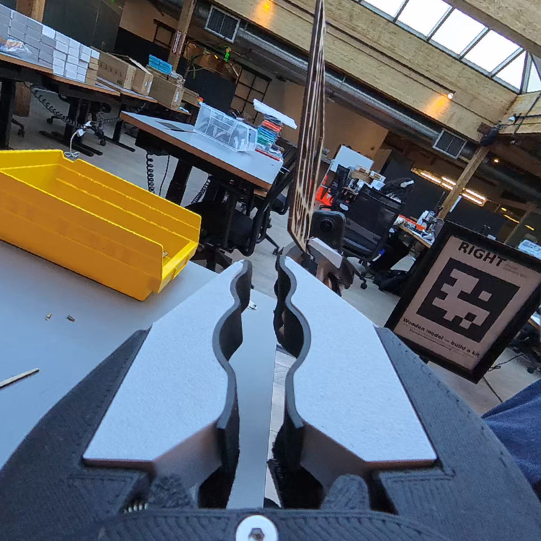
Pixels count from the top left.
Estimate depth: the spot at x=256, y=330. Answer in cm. 59.7 cm
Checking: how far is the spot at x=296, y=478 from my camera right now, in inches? 12.6 in
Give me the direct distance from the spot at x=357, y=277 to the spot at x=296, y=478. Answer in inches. 165.6 in
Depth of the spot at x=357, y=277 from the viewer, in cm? 439.3 cm
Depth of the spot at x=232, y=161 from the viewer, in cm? 179.9 cm
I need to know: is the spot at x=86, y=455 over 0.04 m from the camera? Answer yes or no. yes
